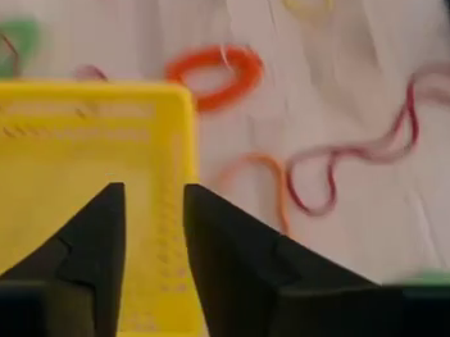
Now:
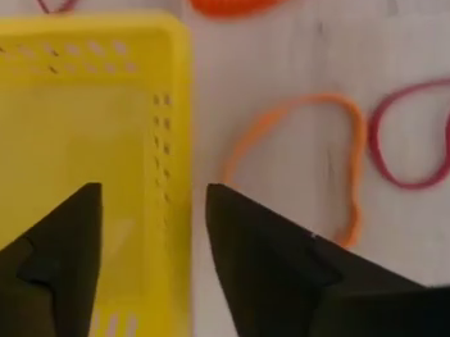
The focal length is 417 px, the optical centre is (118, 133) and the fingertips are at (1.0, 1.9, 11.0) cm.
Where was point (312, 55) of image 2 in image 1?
[248, 134]
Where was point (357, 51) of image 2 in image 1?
[273, 133]
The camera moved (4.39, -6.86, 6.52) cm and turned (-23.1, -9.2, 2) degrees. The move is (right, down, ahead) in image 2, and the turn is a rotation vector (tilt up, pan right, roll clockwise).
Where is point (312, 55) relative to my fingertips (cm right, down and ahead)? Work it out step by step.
Same point in image 1: (248, 134)
Lens distortion: small
Corrected for the turn = (248, 134) rotated by (23.1, 9.2, -2) degrees = (340, -57)
Parallax in y = -57 - 55 = -112 px
Pixels from centre = -57 - 133 = -190 px
Depth = (focal length * move down - pixels from centre * move ahead) / parallax = (417 * (-6.86) - (-190) * 6.52) / (-112) = (-2860.62 - (-1238.8)) / (-112) = -1621.82 / (-112) = 14.5 cm
Right of the camera = (x - centre x) * depth / focal length = (312 - 118) * 14.5 / 417 = 6.7 cm
Down from the camera = (y - centre y) * depth / focal length = (55 - 133) * 14.5 / 417 = -2.7 cm
From the fingertips = (right, down, depth) - fingertips = (6.7, -2.7, 14.5) - (1.0, 1.9, 11.0) = (5.7, -4.6, 3.5) cm
Between the fingers? no
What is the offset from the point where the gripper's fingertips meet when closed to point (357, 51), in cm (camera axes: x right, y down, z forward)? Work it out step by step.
Same point in image 1: (273, 133)
Lens distortion: small
Corrected for the turn = (273, 133) rotated by (23.1, 9.2, -2) degrees = (372, -61)
Parallax in y = -61 - 51 = -112 px
Pixels from centre = -61 - 133 = -194 px
Depth = (focal length * move down - pixels from centre * move ahead) / parallax = (417 * (-6.86) - (-194) * 6.52) / (-112) = (-2860.62 - (-1264.88)) / (-112) = -1595.74 / (-112) = 14.2 cm
Right of the camera = (x - centre x) * depth / focal length = (357 - 118) * 14.2 / 417 = 8.1 cm
Down from the camera = (y - centre y) * depth / focal length = (51 - 133) * 14.2 / 417 = -2.8 cm
From the fingertips = (right, down, depth) - fingertips = (8.1, -2.8, 14.2) - (1.0, 1.9, 11.0) = (7.1, -4.7, 3.2) cm
Between the fingers? no
